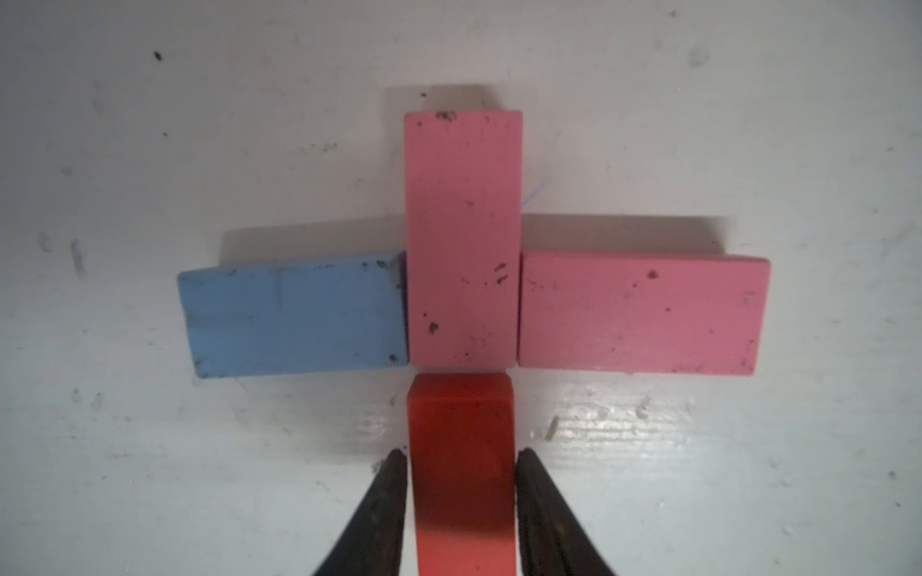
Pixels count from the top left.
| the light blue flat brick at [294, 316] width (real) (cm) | 2.9 |
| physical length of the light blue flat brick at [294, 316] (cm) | 5.9 |
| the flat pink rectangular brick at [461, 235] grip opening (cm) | 2.8 |
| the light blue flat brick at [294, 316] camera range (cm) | 8.6 |
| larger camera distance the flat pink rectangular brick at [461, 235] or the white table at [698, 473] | white table |
